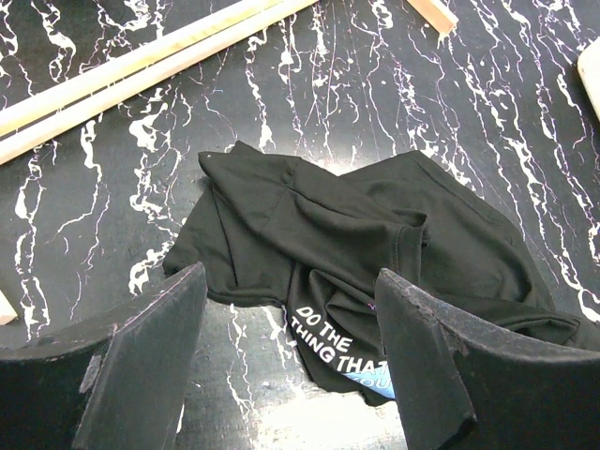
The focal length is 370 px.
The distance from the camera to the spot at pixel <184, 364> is 12.2 cm.
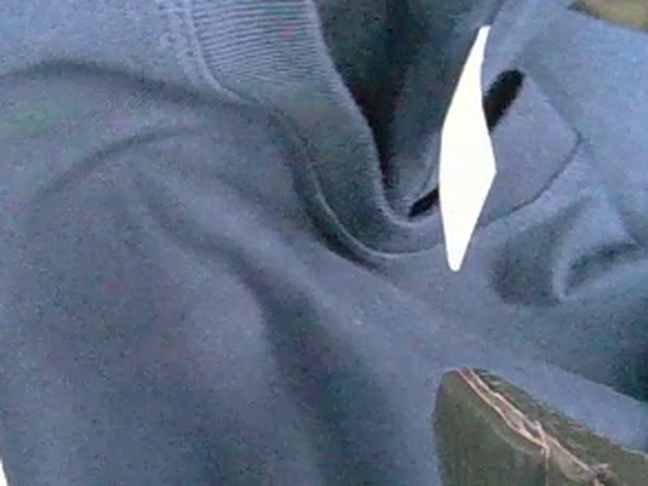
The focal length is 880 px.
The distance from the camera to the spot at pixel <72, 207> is 17.6 cm.
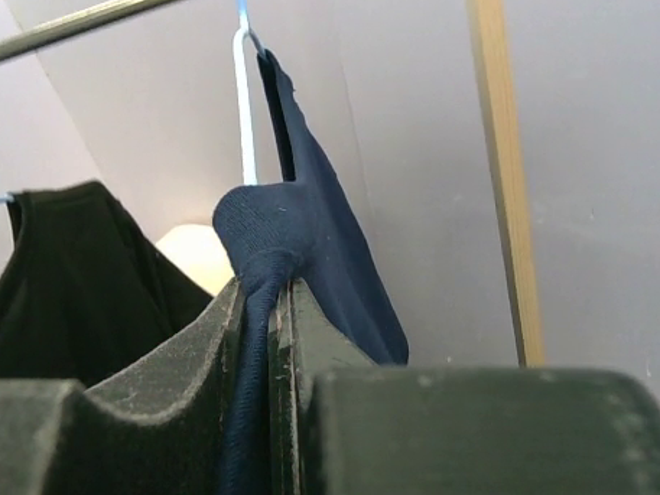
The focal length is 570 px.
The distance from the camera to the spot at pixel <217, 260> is 68.4 cm.
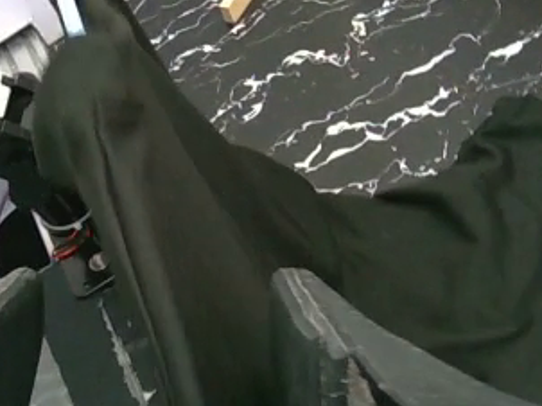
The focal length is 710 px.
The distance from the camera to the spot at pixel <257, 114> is 67.8 cm.
